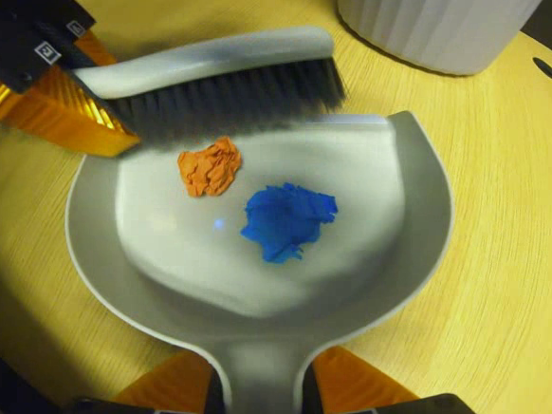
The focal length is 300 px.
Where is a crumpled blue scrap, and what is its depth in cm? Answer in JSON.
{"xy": [285, 220], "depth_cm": 16.5}
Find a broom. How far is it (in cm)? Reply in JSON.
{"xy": [230, 104], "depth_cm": 15.5}
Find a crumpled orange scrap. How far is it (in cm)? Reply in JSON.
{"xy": [209, 166], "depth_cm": 17.7}
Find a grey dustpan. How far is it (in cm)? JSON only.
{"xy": [401, 235], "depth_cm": 15.5}
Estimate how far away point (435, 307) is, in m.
0.15
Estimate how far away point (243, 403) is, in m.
0.09
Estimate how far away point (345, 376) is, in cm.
9.6
